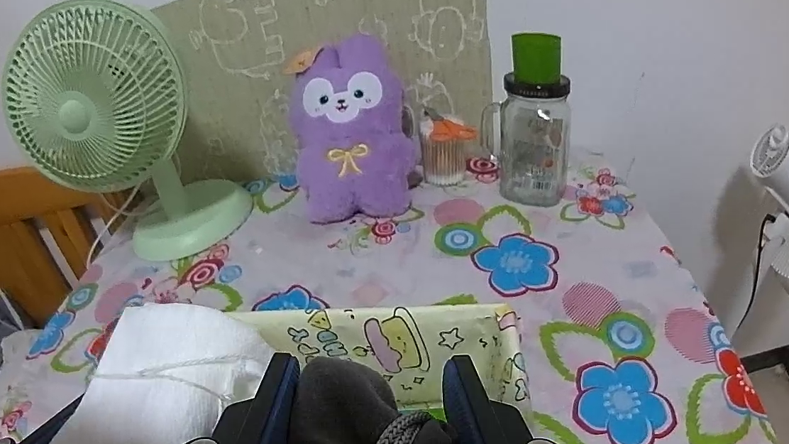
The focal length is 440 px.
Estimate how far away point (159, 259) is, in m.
0.484
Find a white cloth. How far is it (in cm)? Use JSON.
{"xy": [170, 367], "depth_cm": 11.6}
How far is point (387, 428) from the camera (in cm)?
9.6
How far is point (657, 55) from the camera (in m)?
0.461
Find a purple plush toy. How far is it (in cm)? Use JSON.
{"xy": [356, 153], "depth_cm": 45.3}
